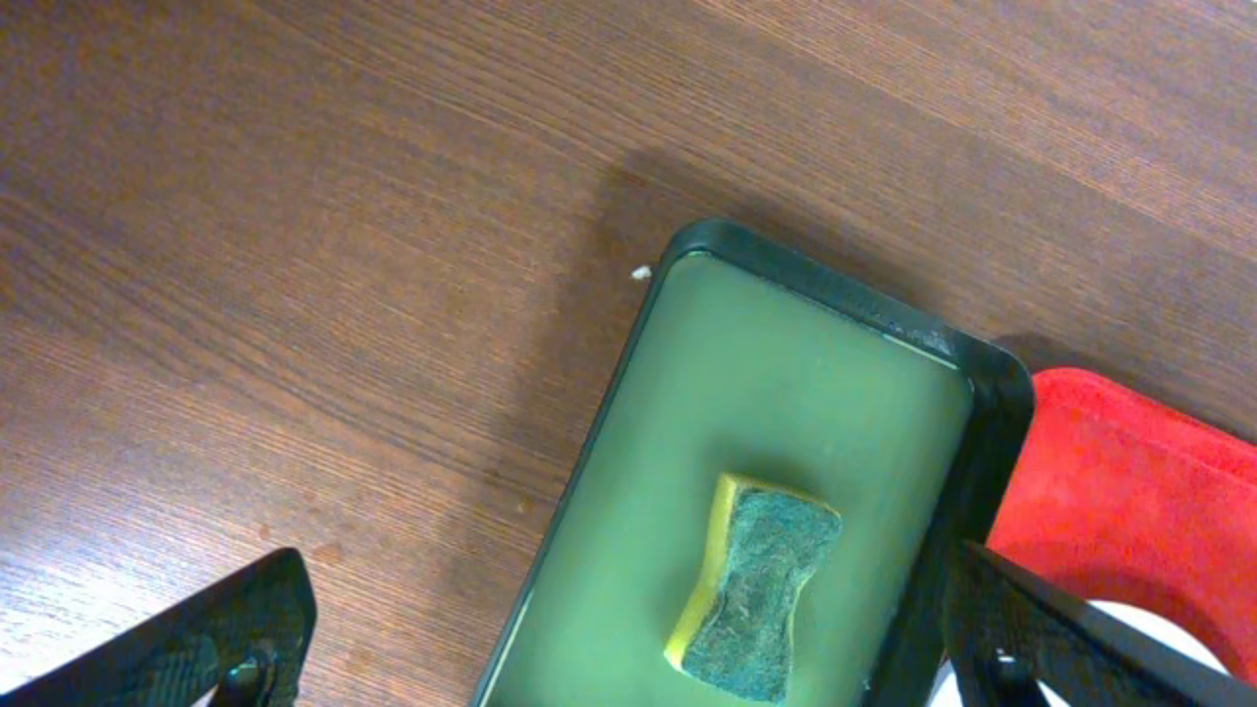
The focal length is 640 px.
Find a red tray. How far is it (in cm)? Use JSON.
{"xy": [1128, 511], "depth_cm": 33.7}
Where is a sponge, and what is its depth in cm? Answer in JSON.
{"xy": [774, 529], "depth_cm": 29.1}
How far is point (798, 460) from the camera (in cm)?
31.7
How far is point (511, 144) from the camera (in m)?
0.32
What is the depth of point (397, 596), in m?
0.29
